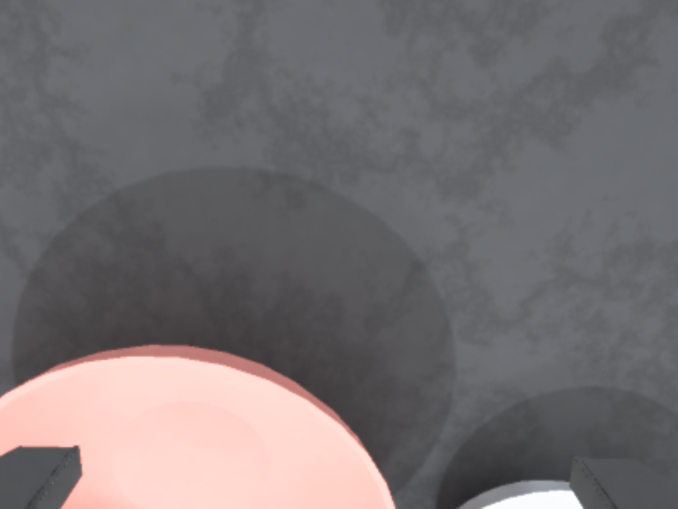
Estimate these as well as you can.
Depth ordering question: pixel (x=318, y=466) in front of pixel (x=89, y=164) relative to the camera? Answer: No
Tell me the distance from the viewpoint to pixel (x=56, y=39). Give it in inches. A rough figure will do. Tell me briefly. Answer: Its depth is about 9 inches.
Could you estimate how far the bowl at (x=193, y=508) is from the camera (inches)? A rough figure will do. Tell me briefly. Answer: The camera is 12 inches from the bowl at (x=193, y=508).
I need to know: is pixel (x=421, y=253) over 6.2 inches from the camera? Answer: Yes
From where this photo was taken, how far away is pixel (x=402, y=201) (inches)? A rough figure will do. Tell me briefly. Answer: 10 inches from the camera.
